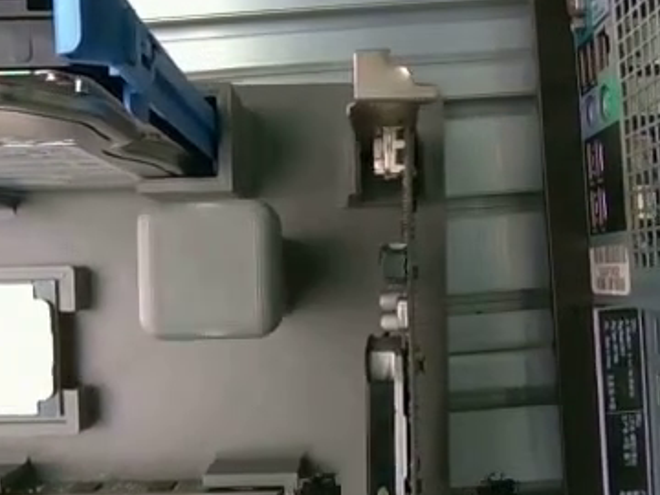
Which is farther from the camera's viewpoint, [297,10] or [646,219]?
[297,10]

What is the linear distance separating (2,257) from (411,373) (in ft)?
0.580

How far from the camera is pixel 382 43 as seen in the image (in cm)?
29.7

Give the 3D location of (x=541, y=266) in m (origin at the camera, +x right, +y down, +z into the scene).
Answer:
(0.086, 0.008, 0.290)

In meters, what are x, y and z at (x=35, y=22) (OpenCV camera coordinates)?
(-0.056, -0.043, 0.144)

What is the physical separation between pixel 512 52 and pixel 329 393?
15.6cm

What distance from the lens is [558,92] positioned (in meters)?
0.276

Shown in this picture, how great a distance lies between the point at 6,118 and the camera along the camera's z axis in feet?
0.531

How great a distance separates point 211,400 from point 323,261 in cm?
7.1

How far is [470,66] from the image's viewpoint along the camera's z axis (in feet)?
0.966

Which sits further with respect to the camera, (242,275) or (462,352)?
(462,352)

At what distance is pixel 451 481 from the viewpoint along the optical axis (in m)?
0.290

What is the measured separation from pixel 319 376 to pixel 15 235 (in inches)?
5.24

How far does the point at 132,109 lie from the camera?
16.6 cm

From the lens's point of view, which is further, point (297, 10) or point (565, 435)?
point (297, 10)

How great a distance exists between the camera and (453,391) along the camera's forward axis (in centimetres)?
29.1

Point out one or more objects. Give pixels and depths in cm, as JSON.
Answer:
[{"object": "grey block", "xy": [211, 268], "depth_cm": 15.0}, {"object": "gpu", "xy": [393, 418], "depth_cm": 21.1}, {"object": "blue-clipped carrier", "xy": [123, 52], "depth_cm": 14.8}, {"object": "green memory stick", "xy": [96, 492], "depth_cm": 27.0}]

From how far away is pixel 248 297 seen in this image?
5.87 inches
